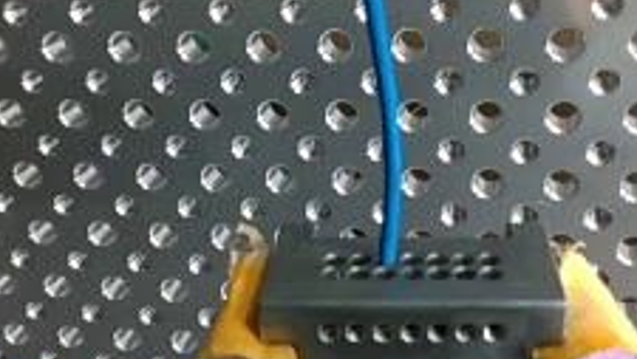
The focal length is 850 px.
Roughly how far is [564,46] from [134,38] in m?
0.117

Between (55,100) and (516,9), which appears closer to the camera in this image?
(516,9)

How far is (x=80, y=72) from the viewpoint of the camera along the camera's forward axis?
9.83 inches

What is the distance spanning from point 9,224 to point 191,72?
0.280 feet

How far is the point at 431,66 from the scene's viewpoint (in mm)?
223

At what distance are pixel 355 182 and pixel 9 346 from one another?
0.141 metres

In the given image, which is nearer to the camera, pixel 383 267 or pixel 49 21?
pixel 383 267

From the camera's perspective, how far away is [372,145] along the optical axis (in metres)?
0.240

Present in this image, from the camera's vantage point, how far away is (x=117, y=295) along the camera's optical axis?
0.285 m

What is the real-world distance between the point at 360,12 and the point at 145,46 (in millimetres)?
62

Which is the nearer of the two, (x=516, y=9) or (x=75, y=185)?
(x=516, y=9)

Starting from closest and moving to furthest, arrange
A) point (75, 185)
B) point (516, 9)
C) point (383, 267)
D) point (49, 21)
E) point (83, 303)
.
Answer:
1. point (383, 267)
2. point (516, 9)
3. point (49, 21)
4. point (75, 185)
5. point (83, 303)

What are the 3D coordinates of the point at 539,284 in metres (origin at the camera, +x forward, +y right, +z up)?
(0.111, 0.029, -0.014)

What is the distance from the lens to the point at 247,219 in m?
0.259

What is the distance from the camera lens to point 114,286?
11.24 inches

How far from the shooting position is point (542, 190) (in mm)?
231

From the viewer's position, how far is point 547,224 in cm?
23.6

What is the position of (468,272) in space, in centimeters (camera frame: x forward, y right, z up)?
(11.5, 2.0, -1.3)

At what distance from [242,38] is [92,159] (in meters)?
0.064

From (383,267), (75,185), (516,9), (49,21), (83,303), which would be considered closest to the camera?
(383,267)

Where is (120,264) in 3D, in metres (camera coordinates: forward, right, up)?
(0.277, -0.062, -0.027)

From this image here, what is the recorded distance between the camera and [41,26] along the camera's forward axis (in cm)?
24.6
